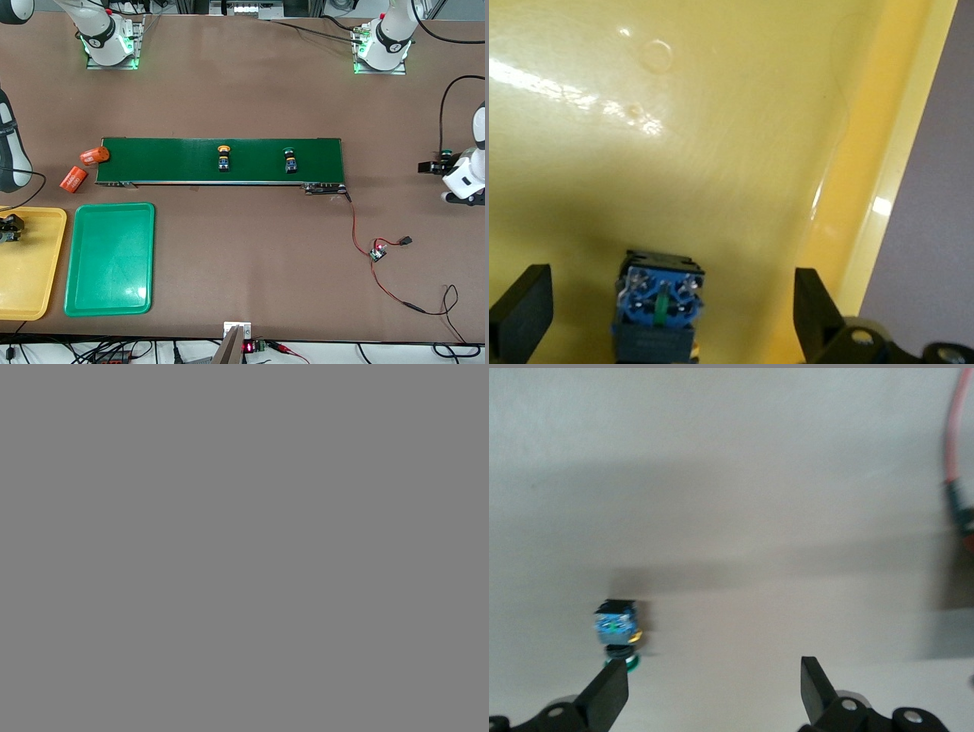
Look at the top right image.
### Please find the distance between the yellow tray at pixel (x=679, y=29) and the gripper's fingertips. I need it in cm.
About 11.7 centimeters from the yellow tray at pixel (x=679, y=29).

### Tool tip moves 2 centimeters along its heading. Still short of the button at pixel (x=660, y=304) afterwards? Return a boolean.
False

